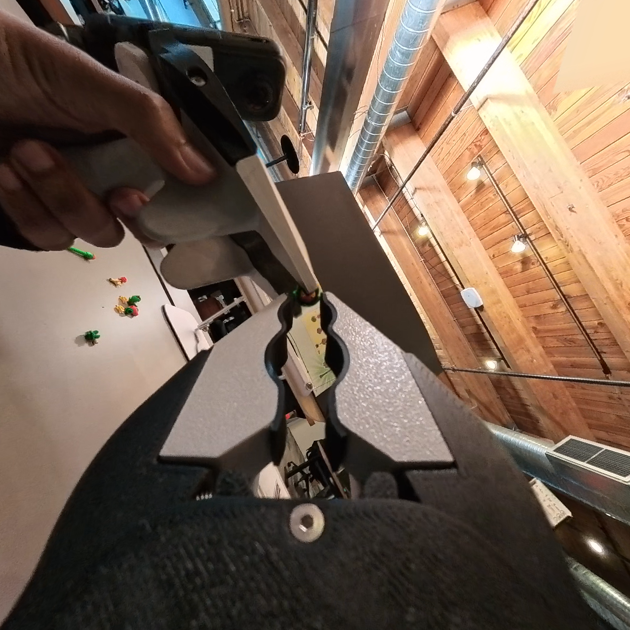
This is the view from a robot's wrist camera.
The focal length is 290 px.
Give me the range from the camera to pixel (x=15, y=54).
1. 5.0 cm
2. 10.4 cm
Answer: 2. 10.4 cm
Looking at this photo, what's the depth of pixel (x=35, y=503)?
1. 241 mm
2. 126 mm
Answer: 2. 126 mm
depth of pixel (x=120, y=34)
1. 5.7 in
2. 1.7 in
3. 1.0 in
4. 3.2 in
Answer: 1. 5.7 in
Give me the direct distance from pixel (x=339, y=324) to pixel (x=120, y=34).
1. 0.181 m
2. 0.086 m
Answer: 1. 0.181 m
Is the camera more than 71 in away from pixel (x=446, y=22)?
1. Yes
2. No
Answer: 1. Yes
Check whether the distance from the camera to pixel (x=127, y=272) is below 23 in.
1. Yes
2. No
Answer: 1. Yes
